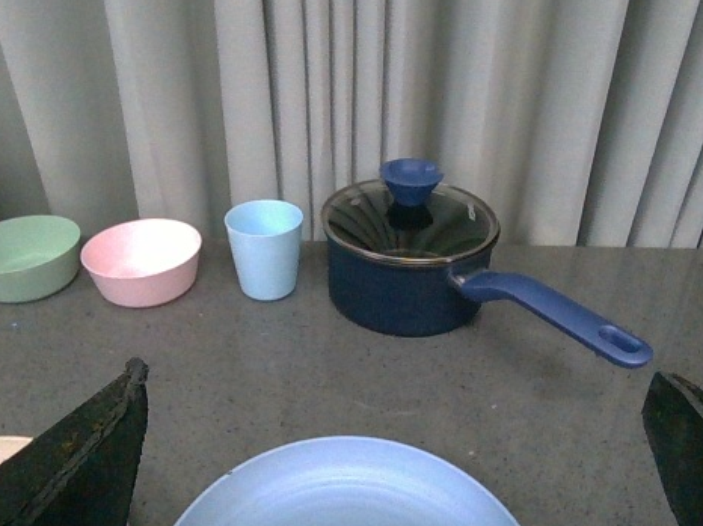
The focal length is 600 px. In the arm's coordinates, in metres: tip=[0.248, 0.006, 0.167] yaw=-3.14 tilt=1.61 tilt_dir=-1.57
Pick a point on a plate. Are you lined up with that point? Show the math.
Plate: pixel (335, 522)
Going straight down, the gripper lands: below the picture
Error right in the picture ≈ -0.020 m
Error up in the picture ≈ 0.184 m
Picture right, in the arm's axes = (cos(yaw), sin(yaw)) = (cos(-3.14), sin(-3.14)) = (-1.000, -0.002)
Picture up, in the arm's axes = (-sin(yaw), cos(yaw)) = (0.002, -1.000)
Move = error right * picture right + error up * picture up = -0.020 * (-1.000, -0.002) + 0.184 * (0.002, -1.000) = (0.020, -0.184) m
New position = tip + move = (0.248, 0.006) + (0.020, -0.184) = (0.268, -0.178) m
Distance to move = sqrt(0.020^2 + (-0.184)^2) = 0.185 m
Lined up (within 0.02 m)? 0.185 >= 0.02, so no
